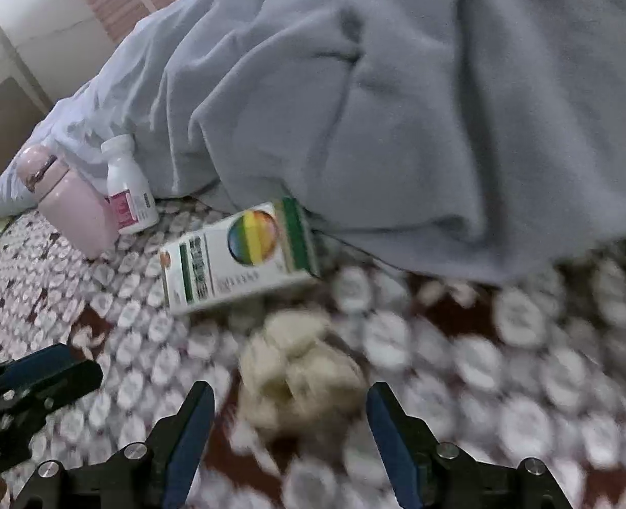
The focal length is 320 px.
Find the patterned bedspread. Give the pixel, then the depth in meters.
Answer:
(513,386), 0.112 meters

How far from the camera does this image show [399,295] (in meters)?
0.161

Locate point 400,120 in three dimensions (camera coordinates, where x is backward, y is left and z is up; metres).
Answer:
(-0.129, -0.039, 0.061)

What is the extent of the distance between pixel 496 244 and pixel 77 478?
0.189m

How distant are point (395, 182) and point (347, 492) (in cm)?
14.6

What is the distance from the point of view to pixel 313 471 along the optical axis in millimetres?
120

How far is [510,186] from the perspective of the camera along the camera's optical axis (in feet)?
0.384

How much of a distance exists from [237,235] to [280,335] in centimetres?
7.5

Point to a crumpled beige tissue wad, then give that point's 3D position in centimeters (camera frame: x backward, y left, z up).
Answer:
(298, 371), at (-11.0, 0.5, -4.3)

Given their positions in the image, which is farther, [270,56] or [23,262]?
[23,262]

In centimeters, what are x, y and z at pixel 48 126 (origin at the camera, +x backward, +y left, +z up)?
(-56.2, 67.0, 38.2)

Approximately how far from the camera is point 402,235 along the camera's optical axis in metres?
0.173

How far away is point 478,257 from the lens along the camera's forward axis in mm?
147

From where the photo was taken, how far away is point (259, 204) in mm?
195

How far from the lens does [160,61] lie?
0.189 m

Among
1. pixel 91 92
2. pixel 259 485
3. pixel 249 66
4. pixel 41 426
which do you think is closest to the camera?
pixel 41 426

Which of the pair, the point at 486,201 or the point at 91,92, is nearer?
the point at 486,201

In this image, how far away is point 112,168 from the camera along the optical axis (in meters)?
0.279

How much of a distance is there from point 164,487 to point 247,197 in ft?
0.553
